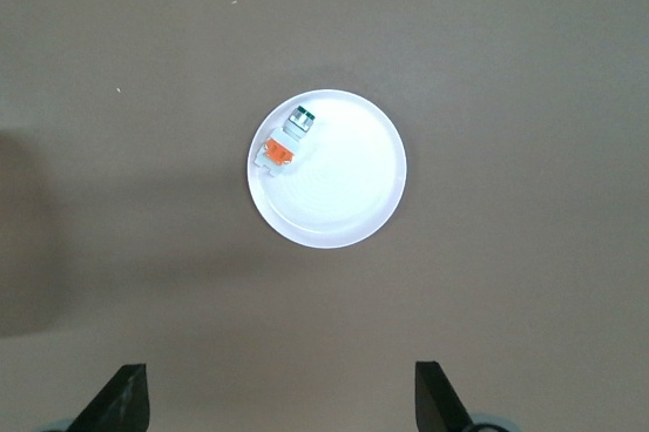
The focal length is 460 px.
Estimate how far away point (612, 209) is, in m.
0.55
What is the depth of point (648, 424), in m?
0.61
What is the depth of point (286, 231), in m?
0.54
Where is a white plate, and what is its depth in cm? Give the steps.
Location: (340, 187)
Edge pixels: (271, 225), (383, 113)
Size in pixels = sqrt((383 - 271)^2 + (225 - 113)^2) = 158 px
Real size ≈ 18.5 cm
Distance from the camera = focal length * real size / size in pixels = 460 * 18.5 / 158 = 53.9 cm
